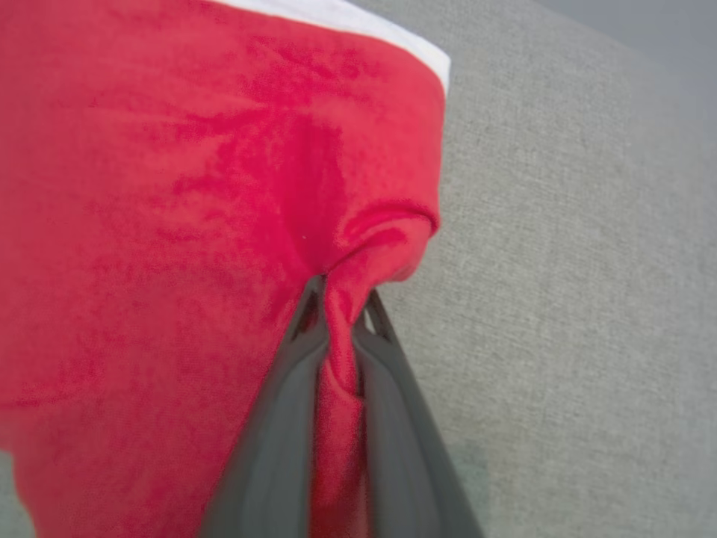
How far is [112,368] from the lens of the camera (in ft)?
0.386

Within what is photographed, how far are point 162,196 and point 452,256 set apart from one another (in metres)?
0.116

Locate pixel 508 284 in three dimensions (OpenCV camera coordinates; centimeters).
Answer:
(6.3, 0.6, 15.8)

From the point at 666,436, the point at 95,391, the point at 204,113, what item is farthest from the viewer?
the point at 666,436

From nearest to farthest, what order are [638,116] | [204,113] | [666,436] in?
[204,113], [666,436], [638,116]

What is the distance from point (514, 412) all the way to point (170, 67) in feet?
0.635

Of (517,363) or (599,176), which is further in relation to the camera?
(599,176)

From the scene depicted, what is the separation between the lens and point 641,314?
0.567ft

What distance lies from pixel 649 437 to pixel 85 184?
25.3 cm

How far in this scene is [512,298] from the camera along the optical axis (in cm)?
15.7

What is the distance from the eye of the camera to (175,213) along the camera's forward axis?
0.433 feet

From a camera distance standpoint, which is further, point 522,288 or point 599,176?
point 599,176

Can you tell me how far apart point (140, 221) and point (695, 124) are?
0.305m

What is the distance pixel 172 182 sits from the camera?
13.4cm

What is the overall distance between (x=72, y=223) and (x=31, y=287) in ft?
0.084

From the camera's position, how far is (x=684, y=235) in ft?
0.627

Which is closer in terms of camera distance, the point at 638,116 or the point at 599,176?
the point at 599,176

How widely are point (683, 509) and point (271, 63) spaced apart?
26.4cm

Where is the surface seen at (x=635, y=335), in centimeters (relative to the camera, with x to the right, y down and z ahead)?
(12.7, 3.1, 16.9)

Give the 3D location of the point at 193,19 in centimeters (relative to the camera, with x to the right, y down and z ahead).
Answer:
(-6.9, -10.5, 14.6)

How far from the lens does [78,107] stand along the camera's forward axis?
0.432ft

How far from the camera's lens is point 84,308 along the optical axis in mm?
120

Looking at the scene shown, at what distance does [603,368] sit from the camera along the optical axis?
16.2 cm
